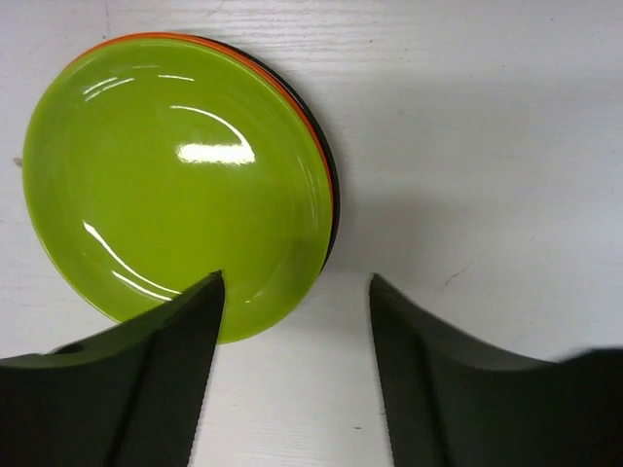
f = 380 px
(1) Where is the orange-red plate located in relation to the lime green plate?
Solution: The orange-red plate is beneath the lime green plate.
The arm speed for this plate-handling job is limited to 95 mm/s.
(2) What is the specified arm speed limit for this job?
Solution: The specified arm speed limit is 95 mm/s.
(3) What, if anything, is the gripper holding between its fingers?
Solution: The gripper is not holding anything between its fingers.
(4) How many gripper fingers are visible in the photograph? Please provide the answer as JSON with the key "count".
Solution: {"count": 2}
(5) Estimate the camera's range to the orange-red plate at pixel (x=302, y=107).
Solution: 176 millimetres
